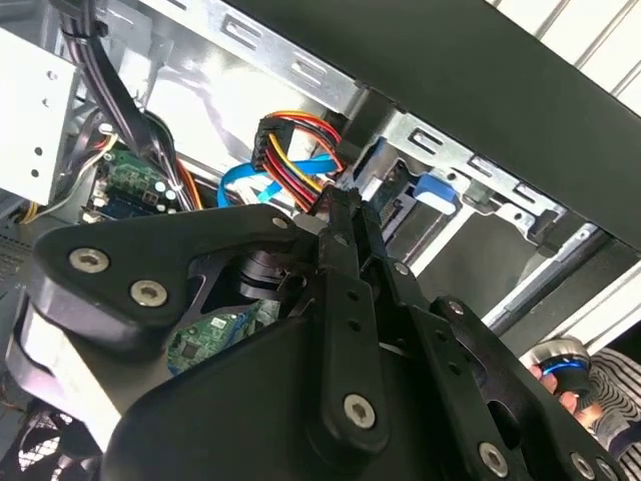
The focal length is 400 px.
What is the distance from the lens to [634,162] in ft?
0.44

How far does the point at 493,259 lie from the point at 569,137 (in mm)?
100

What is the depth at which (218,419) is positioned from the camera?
6.2 centimetres

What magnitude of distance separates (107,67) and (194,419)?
0.524ft

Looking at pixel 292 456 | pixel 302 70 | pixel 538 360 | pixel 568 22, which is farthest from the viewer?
pixel 538 360

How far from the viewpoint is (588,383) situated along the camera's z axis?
0.41m

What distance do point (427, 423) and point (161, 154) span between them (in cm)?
21.4

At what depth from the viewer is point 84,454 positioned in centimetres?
32.9

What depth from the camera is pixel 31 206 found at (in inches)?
11.84

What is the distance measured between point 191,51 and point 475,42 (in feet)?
0.73

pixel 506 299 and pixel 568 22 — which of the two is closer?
pixel 506 299

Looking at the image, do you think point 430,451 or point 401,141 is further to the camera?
point 401,141

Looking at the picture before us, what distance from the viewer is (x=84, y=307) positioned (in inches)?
2.60

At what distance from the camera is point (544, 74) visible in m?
0.12

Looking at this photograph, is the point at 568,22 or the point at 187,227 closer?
the point at 187,227

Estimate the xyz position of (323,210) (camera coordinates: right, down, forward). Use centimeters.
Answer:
(0.1, -1.0, 14.7)

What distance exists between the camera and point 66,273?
0.07 meters

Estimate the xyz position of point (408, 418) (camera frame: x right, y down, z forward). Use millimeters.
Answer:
(18, 36, 78)

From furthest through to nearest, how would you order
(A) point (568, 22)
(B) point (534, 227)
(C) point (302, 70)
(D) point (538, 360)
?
(D) point (538, 360) > (A) point (568, 22) > (B) point (534, 227) > (C) point (302, 70)

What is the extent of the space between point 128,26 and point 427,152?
183 mm

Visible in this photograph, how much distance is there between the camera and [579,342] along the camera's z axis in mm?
431

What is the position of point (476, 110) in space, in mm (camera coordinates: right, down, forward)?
(50, -41, 126)

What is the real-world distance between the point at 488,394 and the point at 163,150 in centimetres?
21.3
